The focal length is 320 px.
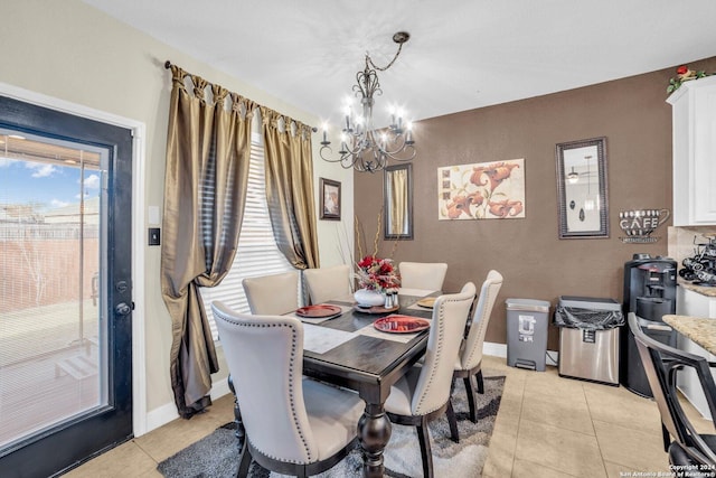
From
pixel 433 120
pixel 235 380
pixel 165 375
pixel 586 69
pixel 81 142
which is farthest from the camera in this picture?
pixel 433 120

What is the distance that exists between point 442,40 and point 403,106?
1138mm

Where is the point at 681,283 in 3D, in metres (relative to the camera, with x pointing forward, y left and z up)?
(2.60, -2.63, -0.36)

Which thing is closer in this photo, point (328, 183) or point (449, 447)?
point (449, 447)

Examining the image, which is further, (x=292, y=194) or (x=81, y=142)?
(x=292, y=194)

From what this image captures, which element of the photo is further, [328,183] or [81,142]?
[328,183]

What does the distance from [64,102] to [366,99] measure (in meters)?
1.84

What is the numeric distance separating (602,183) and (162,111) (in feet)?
12.6

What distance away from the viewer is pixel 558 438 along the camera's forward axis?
6.84 ft

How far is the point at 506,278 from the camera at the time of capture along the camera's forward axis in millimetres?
3498

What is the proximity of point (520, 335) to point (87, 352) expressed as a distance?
348 centimetres

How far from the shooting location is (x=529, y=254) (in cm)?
339

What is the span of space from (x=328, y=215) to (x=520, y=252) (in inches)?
88.0

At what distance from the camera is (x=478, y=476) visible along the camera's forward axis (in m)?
1.75

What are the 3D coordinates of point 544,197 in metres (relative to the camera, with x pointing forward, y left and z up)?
(3.32, -1.93, 0.43)

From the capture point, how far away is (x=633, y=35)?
233cm

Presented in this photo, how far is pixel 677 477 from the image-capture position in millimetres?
1071

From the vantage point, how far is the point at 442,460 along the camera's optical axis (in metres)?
1.87

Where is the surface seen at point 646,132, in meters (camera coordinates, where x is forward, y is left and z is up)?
(2.90, -2.60, 0.96)

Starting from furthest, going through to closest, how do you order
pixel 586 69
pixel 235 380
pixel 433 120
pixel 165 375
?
pixel 433 120
pixel 586 69
pixel 165 375
pixel 235 380

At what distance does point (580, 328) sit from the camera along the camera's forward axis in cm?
285

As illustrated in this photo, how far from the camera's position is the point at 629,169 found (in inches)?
117

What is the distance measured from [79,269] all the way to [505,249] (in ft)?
12.0
